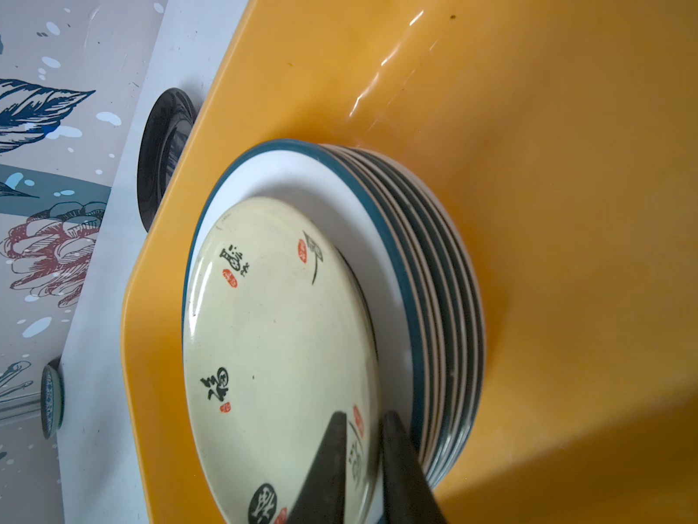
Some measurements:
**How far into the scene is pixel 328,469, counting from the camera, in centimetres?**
7.0 centimetres

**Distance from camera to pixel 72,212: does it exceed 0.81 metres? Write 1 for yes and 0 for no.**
0

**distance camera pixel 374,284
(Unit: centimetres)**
9.8 centimetres

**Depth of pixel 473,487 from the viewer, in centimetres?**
13.3 centimetres

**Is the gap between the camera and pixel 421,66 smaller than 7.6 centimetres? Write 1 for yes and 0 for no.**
0

